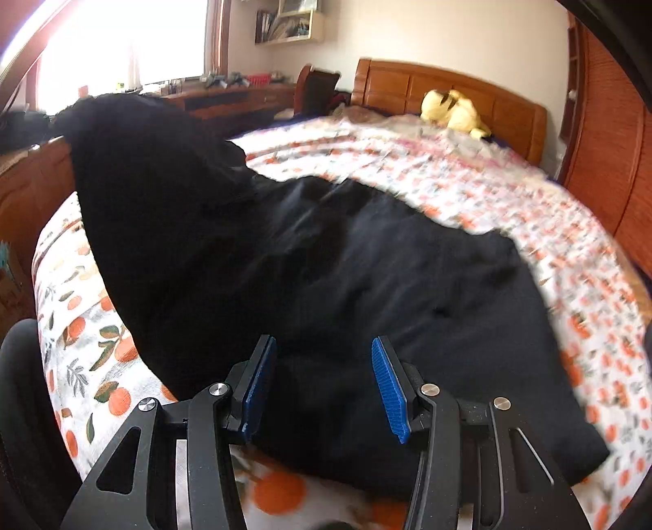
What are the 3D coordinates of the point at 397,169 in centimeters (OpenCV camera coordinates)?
(17.4, -28.4, 61.0)

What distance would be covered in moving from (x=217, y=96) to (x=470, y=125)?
60.74 inches

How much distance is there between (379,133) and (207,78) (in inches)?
53.49

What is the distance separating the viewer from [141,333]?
0.122 metres

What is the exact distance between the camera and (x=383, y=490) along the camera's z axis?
9.7 centimetres

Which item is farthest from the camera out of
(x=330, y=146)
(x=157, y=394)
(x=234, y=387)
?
(x=330, y=146)

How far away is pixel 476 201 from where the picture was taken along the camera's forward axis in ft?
1.659

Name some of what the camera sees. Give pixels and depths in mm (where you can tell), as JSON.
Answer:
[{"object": "wooden headboard", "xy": [448, 86], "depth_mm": 1317}, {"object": "large black garment", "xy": [326, 265]}, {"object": "yellow plush toy", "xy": [452, 110], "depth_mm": 1241}, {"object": "wooden desk", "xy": [228, 98], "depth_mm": 1198}, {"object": "orange-print cover", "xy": [469, 184], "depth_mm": 602}]

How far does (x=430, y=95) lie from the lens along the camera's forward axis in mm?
1271

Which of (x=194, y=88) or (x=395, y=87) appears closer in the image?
(x=194, y=88)

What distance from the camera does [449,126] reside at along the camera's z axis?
4.267 feet

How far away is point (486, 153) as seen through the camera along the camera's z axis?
1.076m

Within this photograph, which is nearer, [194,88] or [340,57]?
[194,88]

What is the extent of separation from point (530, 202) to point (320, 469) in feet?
2.756

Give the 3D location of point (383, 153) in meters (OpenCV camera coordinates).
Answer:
(0.164, -0.388, 0.722)

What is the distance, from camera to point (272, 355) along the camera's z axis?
0.107m

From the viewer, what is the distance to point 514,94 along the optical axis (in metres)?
1.112

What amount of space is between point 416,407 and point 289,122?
1382 mm
